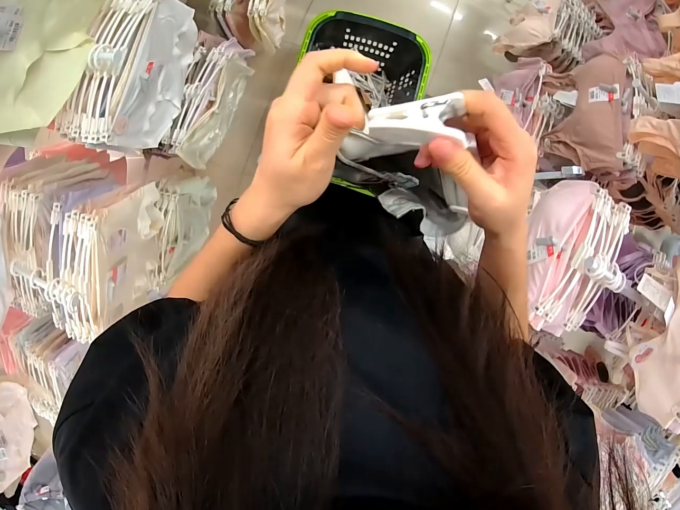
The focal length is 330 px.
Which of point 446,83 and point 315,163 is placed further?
point 446,83

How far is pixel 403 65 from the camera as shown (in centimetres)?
91.5

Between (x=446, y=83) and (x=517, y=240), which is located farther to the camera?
(x=446, y=83)

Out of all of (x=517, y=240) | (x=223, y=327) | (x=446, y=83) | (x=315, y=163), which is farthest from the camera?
(x=446, y=83)

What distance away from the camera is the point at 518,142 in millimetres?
163

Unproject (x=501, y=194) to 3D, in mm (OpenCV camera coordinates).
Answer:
(100, -36, 179)

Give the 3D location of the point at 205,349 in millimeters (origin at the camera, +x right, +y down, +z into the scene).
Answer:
(-66, 47, 145)

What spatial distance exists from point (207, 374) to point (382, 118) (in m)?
0.170

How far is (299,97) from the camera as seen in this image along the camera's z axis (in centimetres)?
17.1

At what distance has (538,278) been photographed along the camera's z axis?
0.547 meters

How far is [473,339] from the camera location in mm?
189

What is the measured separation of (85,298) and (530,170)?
0.655 metres

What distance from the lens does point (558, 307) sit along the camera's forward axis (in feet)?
1.654

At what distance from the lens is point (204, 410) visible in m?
0.121

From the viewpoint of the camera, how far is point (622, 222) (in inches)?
17.99

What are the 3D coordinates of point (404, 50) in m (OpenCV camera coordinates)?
(0.208, -0.634, 0.850)

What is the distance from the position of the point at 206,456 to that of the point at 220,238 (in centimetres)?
18.9

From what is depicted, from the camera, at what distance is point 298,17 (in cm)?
116.1

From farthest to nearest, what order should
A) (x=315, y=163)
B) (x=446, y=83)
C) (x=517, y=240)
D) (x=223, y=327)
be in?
(x=446, y=83) → (x=517, y=240) → (x=315, y=163) → (x=223, y=327)

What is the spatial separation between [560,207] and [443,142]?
52.4 cm

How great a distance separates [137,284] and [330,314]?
648mm

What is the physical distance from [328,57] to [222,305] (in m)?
0.154
